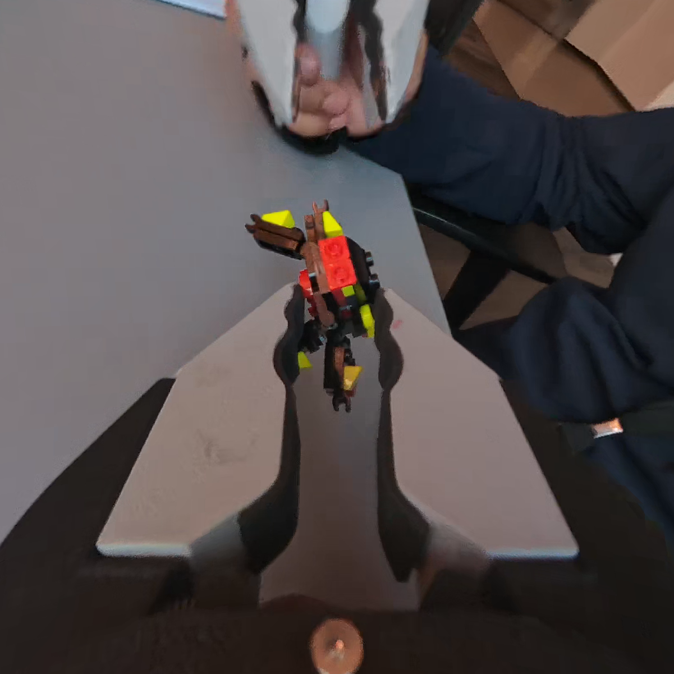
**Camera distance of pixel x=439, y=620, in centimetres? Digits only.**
5.2

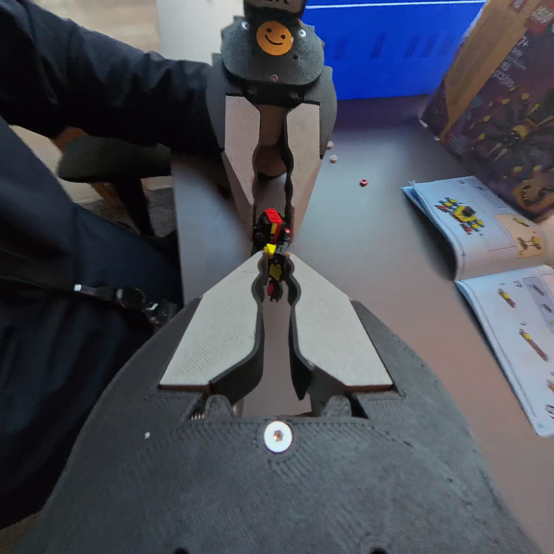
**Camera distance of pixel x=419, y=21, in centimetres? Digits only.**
27.0

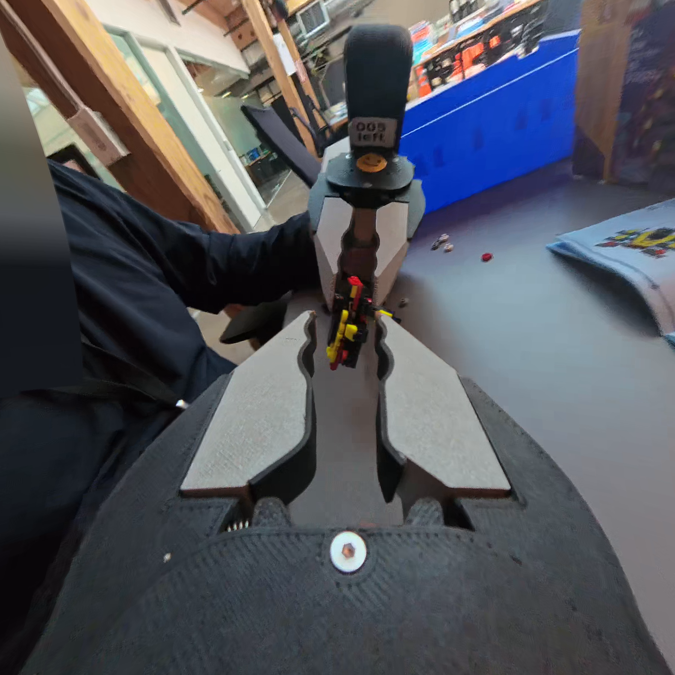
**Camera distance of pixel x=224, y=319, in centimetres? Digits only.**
236.2

